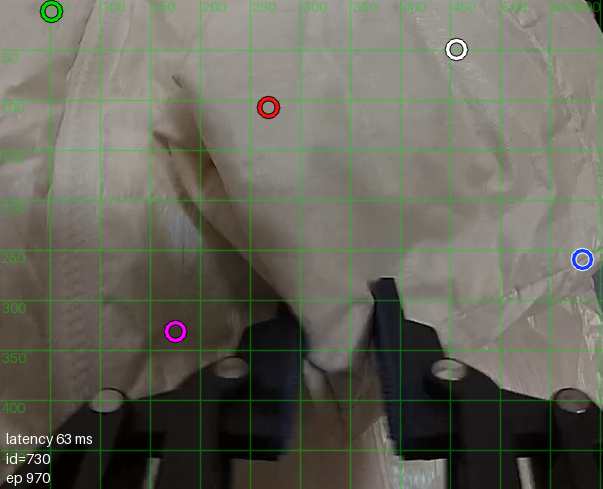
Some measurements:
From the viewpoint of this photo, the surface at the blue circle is 143 millimeters away.
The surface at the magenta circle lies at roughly 120 millimeters from the camera.
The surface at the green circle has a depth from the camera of 113 millimeters.
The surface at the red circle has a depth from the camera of 114 millimeters.
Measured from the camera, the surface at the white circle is 138 millimeters away.
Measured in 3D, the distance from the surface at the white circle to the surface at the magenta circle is 142 millimeters.
